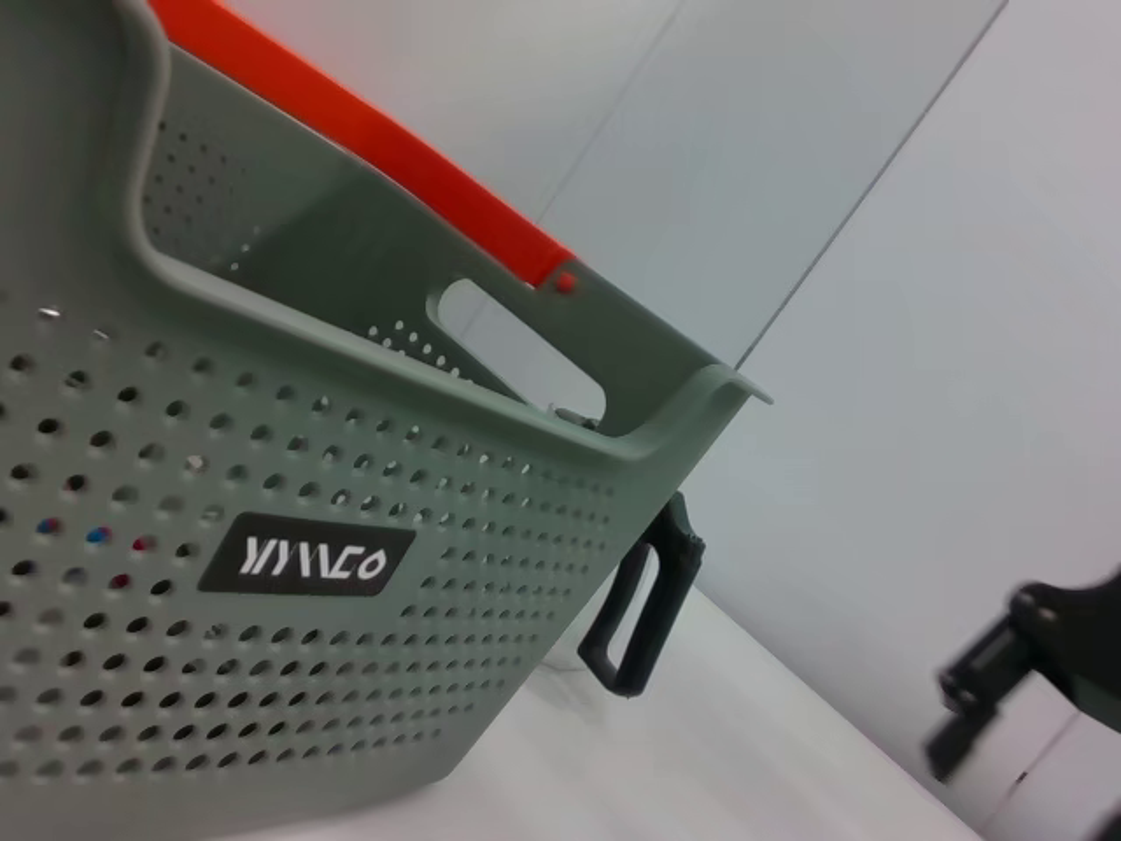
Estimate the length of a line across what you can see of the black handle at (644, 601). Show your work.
Physical size ≈ 9.6 cm
Endpoints: (603, 684), (686, 517)
Apparent size = √((686 − 603)² + (684 − 517)²) = 186 px
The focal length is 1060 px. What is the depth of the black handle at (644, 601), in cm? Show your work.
Depth = focal length × physical size / apparent size = 1060 × 9.6 / 186 = 54.7 cm
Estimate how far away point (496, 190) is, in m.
0.60
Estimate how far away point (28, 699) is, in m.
0.22
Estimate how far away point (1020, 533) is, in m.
0.85
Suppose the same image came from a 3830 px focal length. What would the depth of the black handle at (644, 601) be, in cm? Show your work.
Depth = focal length × physical size / apparent size = 3830 × 9.6 / 186 = 197.7 cm
